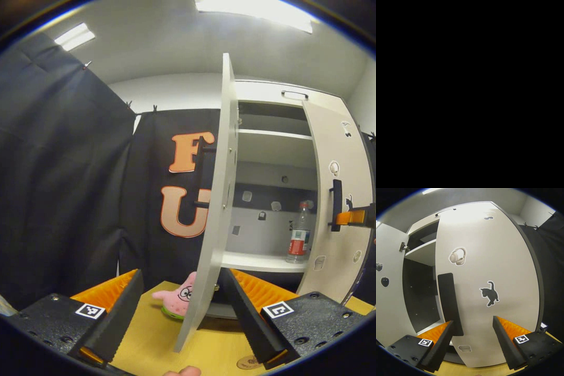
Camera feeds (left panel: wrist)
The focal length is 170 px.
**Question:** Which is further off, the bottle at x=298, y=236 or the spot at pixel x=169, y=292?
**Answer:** the spot at pixel x=169, y=292

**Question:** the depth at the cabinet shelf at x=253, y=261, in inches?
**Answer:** 17.5 in

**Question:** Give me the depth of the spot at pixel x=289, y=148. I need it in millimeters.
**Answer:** 520 mm

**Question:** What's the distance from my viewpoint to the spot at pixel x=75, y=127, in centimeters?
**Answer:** 60.6 cm

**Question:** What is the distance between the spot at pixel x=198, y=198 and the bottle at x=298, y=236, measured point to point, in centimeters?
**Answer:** 60.5 cm

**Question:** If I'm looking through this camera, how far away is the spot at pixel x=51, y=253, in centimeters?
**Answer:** 46.1 cm

